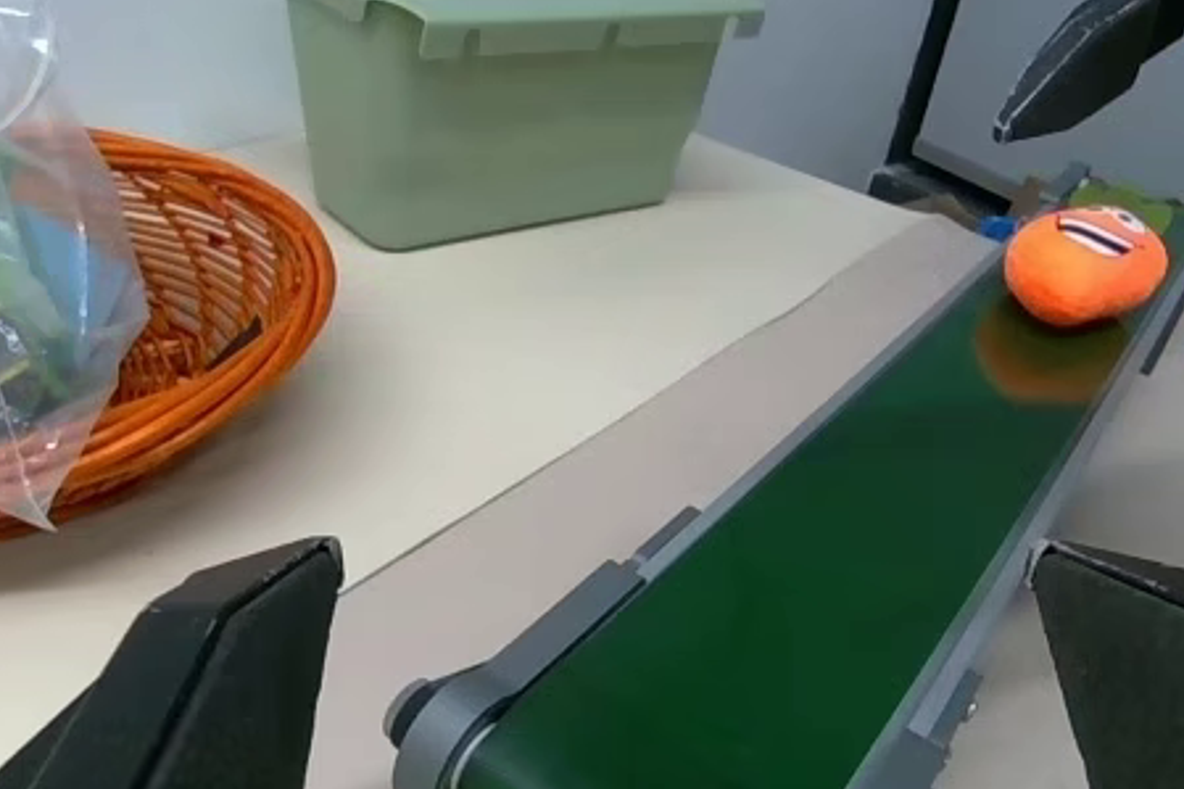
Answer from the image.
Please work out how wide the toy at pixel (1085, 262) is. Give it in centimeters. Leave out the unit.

8.0

